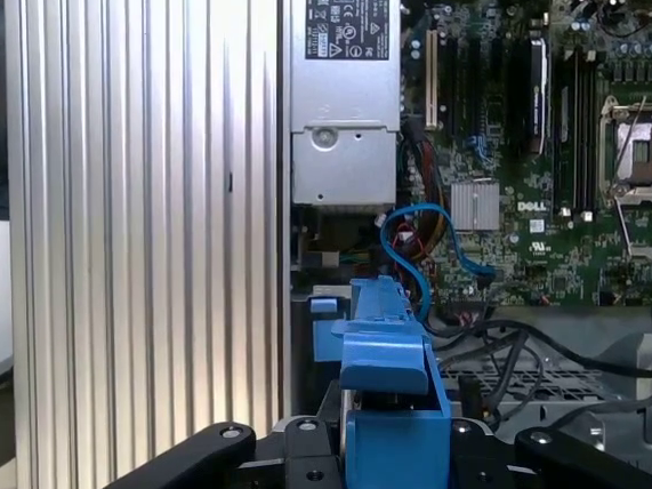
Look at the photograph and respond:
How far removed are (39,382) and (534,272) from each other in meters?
0.488

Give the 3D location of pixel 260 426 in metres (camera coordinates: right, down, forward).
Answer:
(-0.063, 0.177, 0.435)

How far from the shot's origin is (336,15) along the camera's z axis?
0.888 feet

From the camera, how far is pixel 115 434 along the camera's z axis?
440mm

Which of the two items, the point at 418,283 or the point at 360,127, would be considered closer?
the point at 360,127

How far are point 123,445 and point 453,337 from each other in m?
0.336

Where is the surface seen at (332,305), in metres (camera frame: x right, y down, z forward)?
(0.004, 0.038, 0.281)

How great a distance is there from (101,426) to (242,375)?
148 millimetres

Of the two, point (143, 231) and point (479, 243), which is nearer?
point (479, 243)

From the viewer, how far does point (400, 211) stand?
0.310 metres

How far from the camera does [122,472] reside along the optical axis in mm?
438

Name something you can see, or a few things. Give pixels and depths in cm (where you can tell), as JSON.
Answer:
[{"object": "looping blue cable", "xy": [415, 209]}, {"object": "small silver heatsink", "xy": [474, 205], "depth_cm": 40.5}]

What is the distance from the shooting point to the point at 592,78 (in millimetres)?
400

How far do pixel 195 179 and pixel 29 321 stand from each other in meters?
0.217

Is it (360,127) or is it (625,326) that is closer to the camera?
(360,127)

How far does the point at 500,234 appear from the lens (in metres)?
0.411

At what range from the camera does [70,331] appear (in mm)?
445

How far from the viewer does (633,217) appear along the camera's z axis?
1.341 feet
